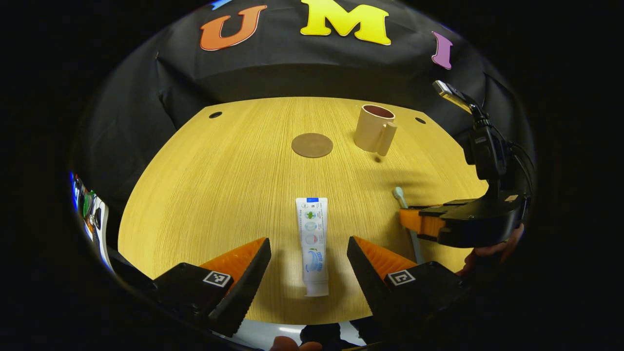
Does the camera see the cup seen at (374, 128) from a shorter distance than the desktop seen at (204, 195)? no
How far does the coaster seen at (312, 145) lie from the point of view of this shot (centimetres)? I'd say 33.1 cm.
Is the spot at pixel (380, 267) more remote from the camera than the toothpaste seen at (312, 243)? no
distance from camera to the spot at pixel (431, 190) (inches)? Close to 10.2 in.
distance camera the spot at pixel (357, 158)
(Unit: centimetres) Approximately 31.1 cm.
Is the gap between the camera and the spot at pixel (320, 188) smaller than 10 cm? no
